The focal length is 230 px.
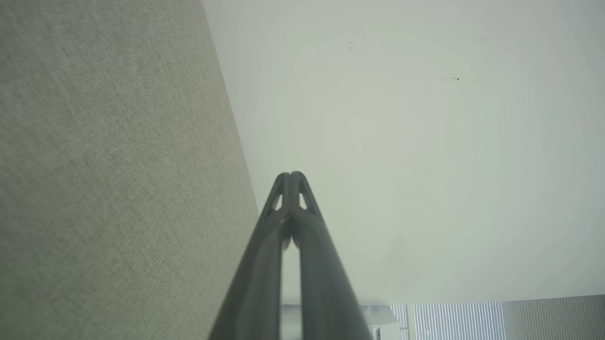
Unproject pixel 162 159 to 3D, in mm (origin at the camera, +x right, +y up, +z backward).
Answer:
(-129, 2, -214)

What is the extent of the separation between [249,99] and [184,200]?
1.430 feet

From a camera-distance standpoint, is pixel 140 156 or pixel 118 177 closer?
pixel 118 177

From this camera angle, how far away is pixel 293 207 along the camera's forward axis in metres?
0.085

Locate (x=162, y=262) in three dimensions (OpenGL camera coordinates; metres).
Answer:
(-0.125, -0.091, -0.204)

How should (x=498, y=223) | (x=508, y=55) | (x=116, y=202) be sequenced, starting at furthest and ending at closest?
(x=498, y=223)
(x=508, y=55)
(x=116, y=202)

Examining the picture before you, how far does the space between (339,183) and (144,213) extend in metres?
0.644

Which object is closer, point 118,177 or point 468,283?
point 118,177

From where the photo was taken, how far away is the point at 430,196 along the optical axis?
81.6cm

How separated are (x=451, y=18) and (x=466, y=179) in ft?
1.688

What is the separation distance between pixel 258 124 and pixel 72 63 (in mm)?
530

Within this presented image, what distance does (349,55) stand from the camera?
0.564 m

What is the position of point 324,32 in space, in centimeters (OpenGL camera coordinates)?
(5.3, 30.2, -53.7)

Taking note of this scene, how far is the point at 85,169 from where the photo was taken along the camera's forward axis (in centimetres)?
14.2

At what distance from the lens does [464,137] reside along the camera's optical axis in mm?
692

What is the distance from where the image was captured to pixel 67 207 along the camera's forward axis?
0.130m

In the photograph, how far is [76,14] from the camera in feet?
0.454

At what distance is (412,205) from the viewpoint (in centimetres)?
83.9

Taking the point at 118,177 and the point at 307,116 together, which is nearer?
the point at 118,177

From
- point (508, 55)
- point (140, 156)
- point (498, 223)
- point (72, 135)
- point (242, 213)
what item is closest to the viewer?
point (72, 135)

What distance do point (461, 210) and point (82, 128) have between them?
3.287 ft

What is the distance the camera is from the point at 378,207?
0.840 metres

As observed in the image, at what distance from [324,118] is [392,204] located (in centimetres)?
42.4
